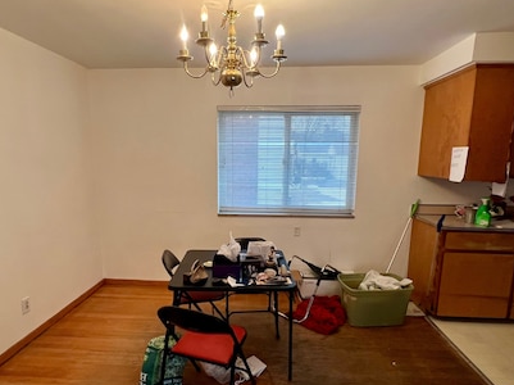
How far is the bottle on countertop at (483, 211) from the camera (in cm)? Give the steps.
Edges: (485, 198), (481, 226)
Actual size ≈ 26.4 cm
Size in the image = √((485 - 481)² + (226 - 198)²) = 28 px
Focal length ≈ 320 px
Depth = focal length · actual size / size in the image = 320 · 26.4 / 28 = 301.7 cm
